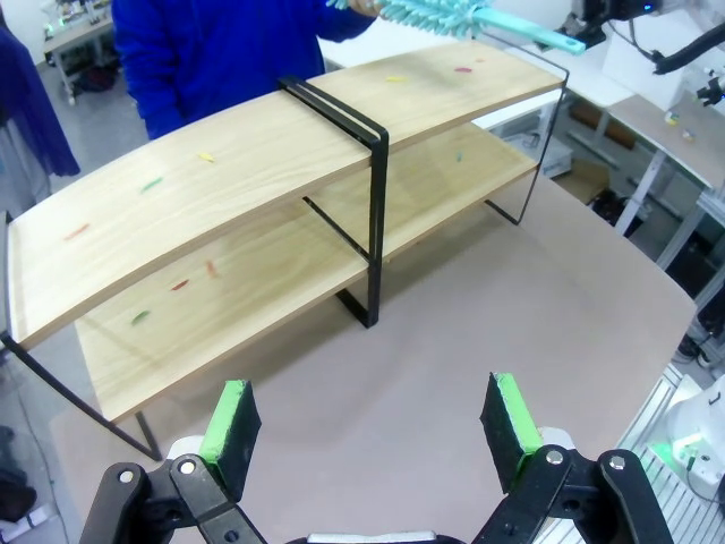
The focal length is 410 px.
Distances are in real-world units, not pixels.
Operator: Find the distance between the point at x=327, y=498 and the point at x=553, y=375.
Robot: about 40.9 centimeters
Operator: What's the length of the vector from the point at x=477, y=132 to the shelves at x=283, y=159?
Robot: about 50.6 centimeters
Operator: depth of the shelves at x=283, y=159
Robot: about 40.7 centimeters
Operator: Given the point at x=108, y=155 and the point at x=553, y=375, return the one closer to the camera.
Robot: the point at x=553, y=375
